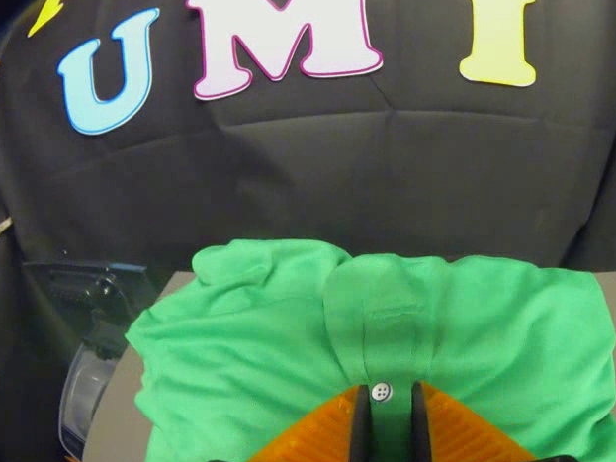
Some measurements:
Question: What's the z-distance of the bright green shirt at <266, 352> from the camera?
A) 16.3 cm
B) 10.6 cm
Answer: A

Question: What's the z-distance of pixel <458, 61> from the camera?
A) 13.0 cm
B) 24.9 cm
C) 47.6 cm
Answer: C

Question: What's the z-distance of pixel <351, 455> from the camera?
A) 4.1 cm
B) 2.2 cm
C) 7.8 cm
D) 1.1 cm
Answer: C

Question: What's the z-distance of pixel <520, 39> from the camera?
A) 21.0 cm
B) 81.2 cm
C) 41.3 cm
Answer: C

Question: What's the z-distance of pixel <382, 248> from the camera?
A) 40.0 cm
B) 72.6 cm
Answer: B

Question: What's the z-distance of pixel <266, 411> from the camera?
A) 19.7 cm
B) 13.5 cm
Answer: B

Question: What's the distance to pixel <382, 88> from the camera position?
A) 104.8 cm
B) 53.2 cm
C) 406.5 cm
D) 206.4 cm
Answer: B

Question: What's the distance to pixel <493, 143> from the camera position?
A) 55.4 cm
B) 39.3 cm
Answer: A

